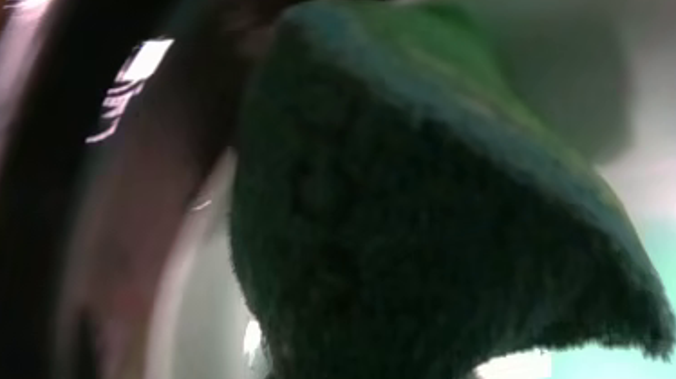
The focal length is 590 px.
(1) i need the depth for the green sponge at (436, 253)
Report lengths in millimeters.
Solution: 79
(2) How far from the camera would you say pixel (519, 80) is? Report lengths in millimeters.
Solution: 99
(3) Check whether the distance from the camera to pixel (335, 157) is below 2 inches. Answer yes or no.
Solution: No
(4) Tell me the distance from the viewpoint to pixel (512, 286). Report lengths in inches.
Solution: 3.2
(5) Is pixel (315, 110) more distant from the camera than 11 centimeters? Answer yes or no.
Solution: No
